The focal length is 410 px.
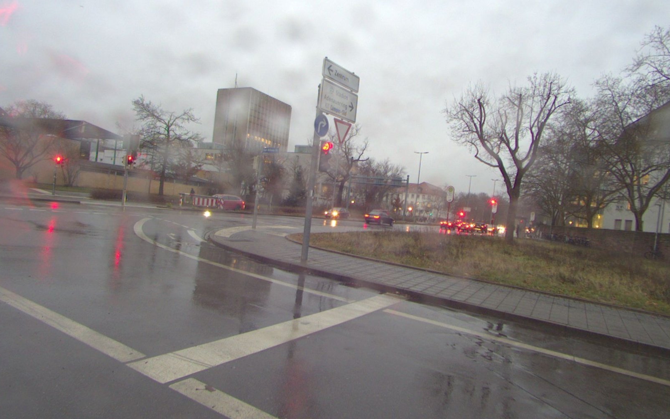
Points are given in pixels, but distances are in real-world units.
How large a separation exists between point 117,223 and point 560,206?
2524 inches

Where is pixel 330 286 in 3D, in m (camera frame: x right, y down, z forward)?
(-0.09, 1.56, 8.68)

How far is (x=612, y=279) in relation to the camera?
11.6 meters

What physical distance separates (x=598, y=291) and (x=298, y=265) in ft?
25.1

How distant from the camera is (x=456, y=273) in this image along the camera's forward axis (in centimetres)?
1120

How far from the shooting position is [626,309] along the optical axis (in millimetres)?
9184

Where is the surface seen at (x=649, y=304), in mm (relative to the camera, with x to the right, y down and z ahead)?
(7315, 2120, 9776)

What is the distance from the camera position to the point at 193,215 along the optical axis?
97.9 ft

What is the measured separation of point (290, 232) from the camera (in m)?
18.0

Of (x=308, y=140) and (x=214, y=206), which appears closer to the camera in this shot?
(x=308, y=140)

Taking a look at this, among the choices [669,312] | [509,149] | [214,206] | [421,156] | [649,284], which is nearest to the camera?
[669,312]

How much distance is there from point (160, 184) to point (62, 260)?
61.4 m

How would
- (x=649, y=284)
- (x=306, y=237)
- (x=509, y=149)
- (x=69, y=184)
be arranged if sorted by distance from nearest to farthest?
1. (x=649, y=284)
2. (x=306, y=237)
3. (x=509, y=149)
4. (x=69, y=184)

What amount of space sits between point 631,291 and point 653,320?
2807 mm

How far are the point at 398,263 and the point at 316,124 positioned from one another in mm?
4487

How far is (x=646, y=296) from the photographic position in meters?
10.4

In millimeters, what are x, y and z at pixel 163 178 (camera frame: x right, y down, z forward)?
(-23543, -4049, 55488)

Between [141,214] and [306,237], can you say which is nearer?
[306,237]

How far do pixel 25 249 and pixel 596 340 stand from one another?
34.9ft

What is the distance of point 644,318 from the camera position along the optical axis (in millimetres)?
8484

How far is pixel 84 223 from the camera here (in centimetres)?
1346

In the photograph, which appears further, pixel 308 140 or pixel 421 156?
pixel 421 156

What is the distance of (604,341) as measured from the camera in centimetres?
695
